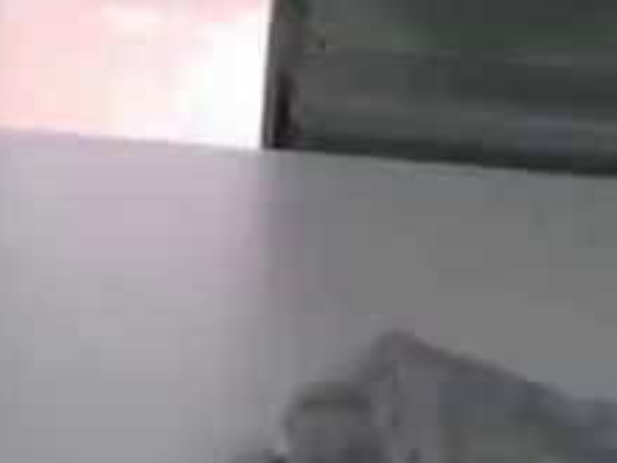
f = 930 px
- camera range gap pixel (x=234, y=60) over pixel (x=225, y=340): 138.0cm
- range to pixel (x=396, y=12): 150.9cm
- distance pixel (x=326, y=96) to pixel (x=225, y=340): 86.7cm
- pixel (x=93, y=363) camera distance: 32.3cm
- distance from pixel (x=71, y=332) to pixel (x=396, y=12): 124.6cm
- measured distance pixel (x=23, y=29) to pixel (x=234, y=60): 39.3cm
